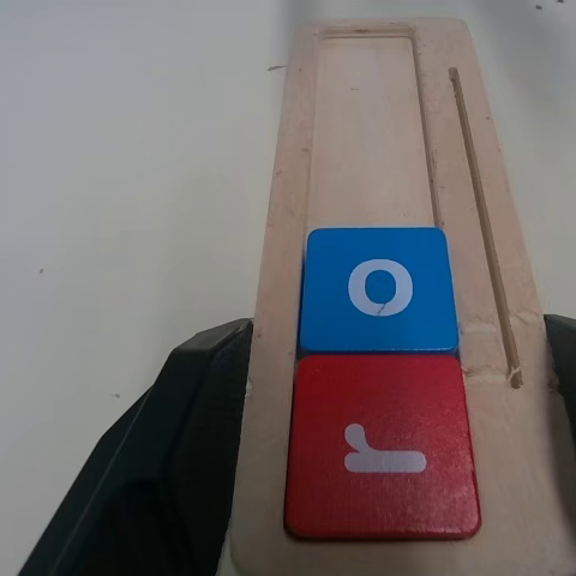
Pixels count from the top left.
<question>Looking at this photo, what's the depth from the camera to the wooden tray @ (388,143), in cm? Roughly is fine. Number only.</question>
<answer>13</answer>
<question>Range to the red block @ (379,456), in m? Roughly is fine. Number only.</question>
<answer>0.08</answer>
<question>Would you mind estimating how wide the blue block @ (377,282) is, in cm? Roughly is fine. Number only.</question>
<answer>3</answer>
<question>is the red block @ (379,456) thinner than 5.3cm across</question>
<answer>Yes.</answer>
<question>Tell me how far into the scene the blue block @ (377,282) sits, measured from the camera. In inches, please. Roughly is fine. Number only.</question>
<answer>4</answer>
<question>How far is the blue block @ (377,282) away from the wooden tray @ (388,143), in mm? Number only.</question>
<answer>49</answer>
